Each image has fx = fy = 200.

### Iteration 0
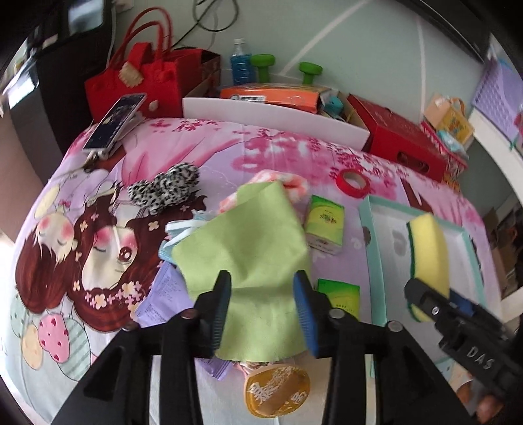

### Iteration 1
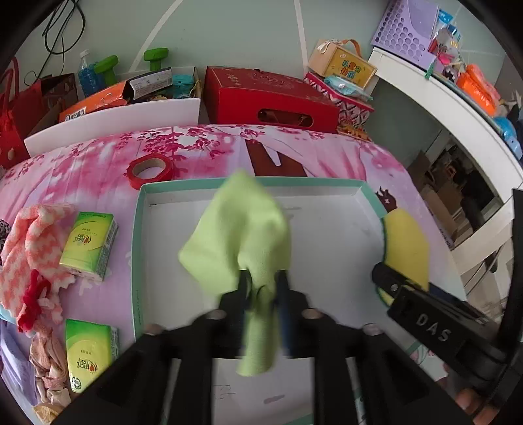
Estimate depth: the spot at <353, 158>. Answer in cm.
approx. 35.4 centimeters
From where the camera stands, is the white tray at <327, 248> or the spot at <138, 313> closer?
the spot at <138, 313>
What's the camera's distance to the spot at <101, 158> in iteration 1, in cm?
approx. 21.1 centimeters
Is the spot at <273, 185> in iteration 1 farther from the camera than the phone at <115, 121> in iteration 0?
no
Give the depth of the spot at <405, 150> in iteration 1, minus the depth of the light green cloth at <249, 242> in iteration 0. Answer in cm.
98.0 centimeters
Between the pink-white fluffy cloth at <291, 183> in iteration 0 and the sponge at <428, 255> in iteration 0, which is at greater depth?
the pink-white fluffy cloth
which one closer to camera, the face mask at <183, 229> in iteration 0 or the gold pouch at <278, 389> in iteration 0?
the gold pouch
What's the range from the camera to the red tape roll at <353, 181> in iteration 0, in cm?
approx. 30.2 centimeters
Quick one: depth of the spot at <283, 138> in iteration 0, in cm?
approx. 33.8 centimeters
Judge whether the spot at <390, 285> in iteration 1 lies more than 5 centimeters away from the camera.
yes
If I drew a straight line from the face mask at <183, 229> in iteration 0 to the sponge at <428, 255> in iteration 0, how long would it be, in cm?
approx. 21.3 centimeters
